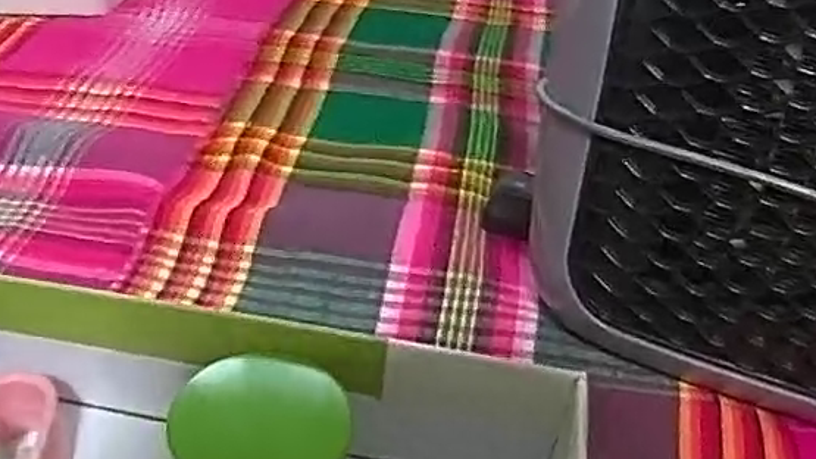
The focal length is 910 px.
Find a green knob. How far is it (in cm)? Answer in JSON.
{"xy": [252, 424], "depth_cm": 15.8}
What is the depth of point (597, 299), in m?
0.192
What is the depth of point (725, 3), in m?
0.141
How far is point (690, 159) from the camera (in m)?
0.160
